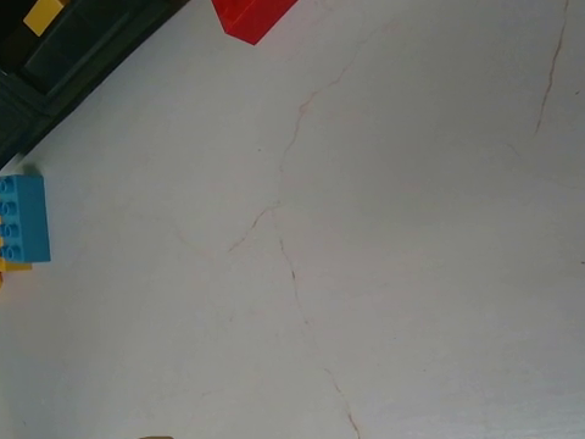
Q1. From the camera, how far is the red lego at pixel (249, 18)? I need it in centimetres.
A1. It's roughly 20.8 centimetres from the lens.

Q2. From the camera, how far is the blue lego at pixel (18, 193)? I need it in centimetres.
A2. It's roughly 34.0 centimetres from the lens.

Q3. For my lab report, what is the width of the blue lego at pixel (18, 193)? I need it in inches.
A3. I'd put it at 1.3 inches.

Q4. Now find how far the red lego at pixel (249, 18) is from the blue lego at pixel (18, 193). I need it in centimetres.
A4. They're about 23.7 centimetres apart.

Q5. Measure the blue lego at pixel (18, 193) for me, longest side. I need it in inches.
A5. About 2.4 inches.

